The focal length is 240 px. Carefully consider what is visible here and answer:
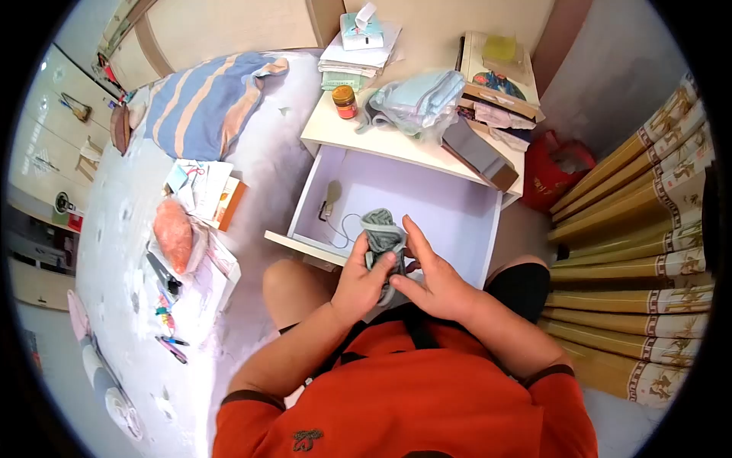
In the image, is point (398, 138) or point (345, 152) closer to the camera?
point (398, 138)

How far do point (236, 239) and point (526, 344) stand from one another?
537 mm

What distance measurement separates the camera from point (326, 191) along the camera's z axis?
59.2 centimetres

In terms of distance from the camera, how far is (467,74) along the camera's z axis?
0.364m

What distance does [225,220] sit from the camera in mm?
411

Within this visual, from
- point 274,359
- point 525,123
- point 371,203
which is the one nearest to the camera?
point 274,359

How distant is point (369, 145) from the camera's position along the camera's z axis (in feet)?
1.443

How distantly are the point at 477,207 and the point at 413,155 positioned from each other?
223mm

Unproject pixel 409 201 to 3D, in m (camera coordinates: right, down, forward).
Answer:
(0.109, -0.045, 0.559)

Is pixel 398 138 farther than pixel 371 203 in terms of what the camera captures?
No

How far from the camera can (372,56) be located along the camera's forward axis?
0.431m

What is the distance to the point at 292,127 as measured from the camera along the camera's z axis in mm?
488

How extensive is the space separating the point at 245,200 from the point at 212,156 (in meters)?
0.150

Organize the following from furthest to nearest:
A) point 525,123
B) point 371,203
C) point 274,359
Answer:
point 371,203 > point 525,123 > point 274,359

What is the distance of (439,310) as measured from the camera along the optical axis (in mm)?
260

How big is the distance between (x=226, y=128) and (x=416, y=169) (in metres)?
0.479

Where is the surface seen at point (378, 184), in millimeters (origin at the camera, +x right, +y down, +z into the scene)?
(36, -87, 579)

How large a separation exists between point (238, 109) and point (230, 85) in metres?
0.097

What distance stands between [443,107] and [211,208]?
0.485 metres

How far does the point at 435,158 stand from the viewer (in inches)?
16.31

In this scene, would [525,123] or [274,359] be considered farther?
[525,123]

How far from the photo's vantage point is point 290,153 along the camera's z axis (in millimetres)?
514

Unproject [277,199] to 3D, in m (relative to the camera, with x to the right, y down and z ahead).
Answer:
(-0.203, -0.047, 0.519)
